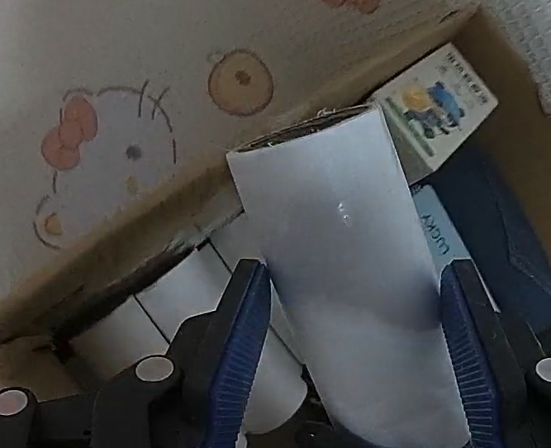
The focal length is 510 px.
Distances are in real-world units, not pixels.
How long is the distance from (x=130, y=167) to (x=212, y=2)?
152 millimetres

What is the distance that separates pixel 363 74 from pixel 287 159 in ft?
0.354

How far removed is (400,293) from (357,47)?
11.64 inches

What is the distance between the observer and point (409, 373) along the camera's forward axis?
12.0cm

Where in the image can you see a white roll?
[351, 255]

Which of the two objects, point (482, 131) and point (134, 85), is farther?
point (134, 85)

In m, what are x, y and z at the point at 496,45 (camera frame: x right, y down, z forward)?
(0.128, -0.102, 0.262)

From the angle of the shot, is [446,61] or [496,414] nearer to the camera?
[496,414]

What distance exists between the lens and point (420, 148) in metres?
0.228

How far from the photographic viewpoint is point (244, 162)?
0.117m

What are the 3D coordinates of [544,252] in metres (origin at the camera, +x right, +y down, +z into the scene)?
(0.175, 0.023, 0.301)

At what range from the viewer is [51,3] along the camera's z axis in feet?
1.047

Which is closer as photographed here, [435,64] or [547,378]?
[547,378]

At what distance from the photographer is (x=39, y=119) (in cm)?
30.9

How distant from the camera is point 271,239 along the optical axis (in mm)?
122

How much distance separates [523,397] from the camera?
0.240 ft

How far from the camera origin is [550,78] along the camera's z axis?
26.5 centimetres

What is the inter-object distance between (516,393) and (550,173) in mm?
248
